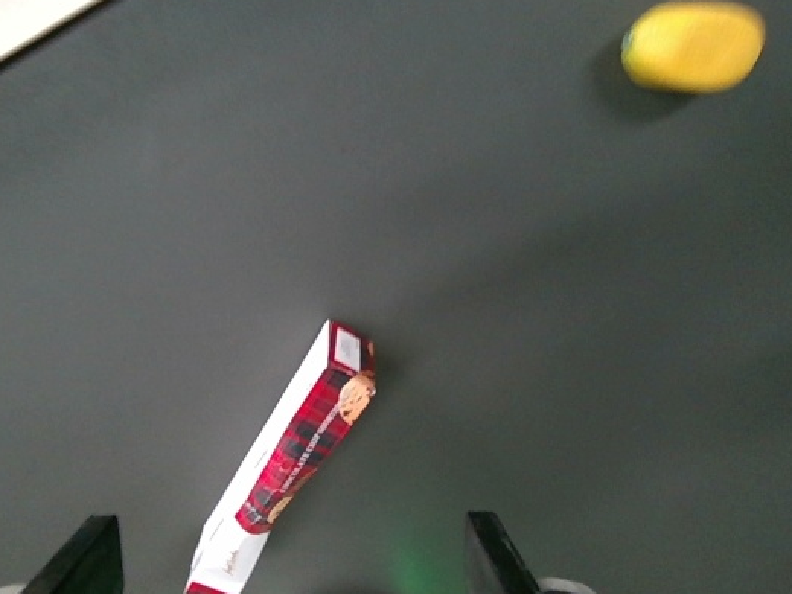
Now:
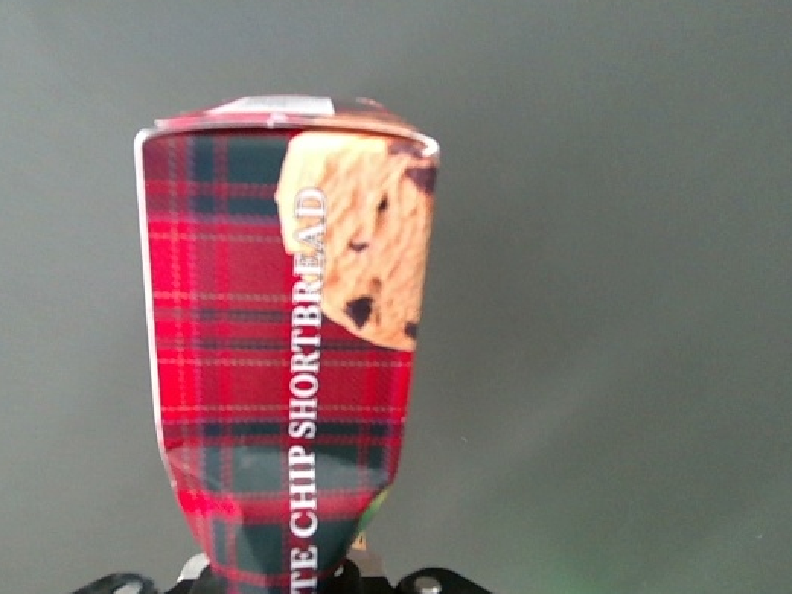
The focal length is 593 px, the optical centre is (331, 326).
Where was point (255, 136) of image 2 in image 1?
moved
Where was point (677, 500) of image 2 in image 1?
[449, 500]
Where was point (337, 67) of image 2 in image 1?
[305, 236]
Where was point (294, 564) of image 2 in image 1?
moved
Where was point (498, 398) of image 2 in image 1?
hidden
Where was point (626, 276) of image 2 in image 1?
[438, 370]
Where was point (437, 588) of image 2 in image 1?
on the gripper
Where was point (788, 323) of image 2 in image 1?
[532, 421]
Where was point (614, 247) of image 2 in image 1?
[434, 354]
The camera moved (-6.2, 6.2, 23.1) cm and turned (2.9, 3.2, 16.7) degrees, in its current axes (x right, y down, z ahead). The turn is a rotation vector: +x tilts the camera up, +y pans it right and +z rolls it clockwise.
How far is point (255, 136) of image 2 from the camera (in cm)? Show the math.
Match in image 1: it moved, so can't triangulate
Depth by eye ≈ 7.3 cm
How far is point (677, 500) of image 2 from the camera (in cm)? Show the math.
Match in image 1: (449, 500)
Lens distortion: small
Corrected for the turn = (449, 500) rotated by (-2.9, -3.2, -16.7) degrees = (466, 494)
Disparity in x = 466 - 677 = -211 px
Pixels from centre = 466 - 331 = 135 px
Depth = (focal length · move right - pixels from centre · move ahead) / disparity = (593 · (-6.2) - 135 · 23.1) / (-211) = (-3676.6 - 3118.5) / (-211) = -6795.1 / (-211) = 32.2 cm
